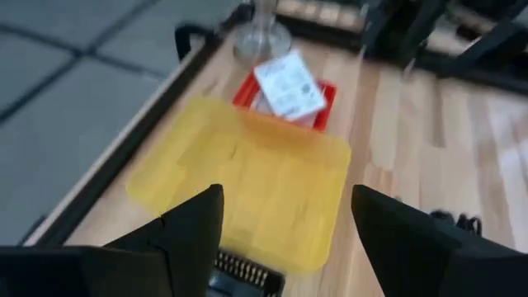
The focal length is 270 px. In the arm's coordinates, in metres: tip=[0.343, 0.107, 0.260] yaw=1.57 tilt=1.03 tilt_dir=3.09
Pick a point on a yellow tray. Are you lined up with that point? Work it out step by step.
Yellow tray: pixel (277, 164)
Where the gripper would land if lowered vertically: below the image
Gap right in the image: about 0.026 m
Gap up in the image: about 0.199 m
Image right, in the arm's axes = (cos(yaw), sin(yaw)) = (cos(1.57), sin(1.57)) = (0.001, 1.000)
Image up, in the arm's axes = (-sin(yaw), cos(yaw)) = (-1.000, 0.001)
Move = gap right * image right + gap up * image up = 0.026 * (0.001, 1.000) + 0.199 * (-1.000, 0.001) = (-0.199, 0.026) m
New position = tip + move = (0.343, 0.107) + (-0.199, 0.026) = (0.144, 0.133) m
Length of the move = sqrt((-0.199)^2 + 0.026^2) = 0.201 m
Lined up (within 0.02 m)? 0.201 >= 0.02, so no
